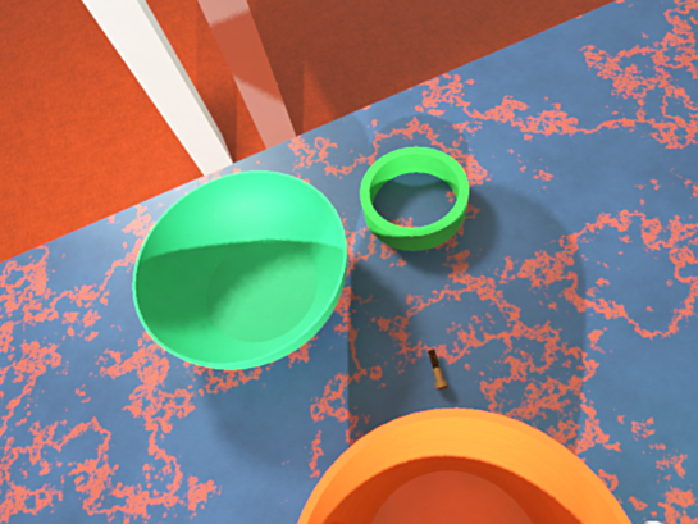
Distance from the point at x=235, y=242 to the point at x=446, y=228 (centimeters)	19
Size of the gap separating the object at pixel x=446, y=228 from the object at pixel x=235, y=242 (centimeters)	3
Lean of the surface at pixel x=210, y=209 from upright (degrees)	24
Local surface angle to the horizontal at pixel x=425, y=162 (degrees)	89
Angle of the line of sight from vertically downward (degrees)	30
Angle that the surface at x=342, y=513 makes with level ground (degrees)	74
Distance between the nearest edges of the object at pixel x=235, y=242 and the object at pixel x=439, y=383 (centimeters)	8
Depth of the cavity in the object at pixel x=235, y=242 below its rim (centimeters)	5
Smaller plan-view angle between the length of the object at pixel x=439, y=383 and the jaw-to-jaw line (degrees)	78
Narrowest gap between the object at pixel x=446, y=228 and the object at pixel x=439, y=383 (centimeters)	9
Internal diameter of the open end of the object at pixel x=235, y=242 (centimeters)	16
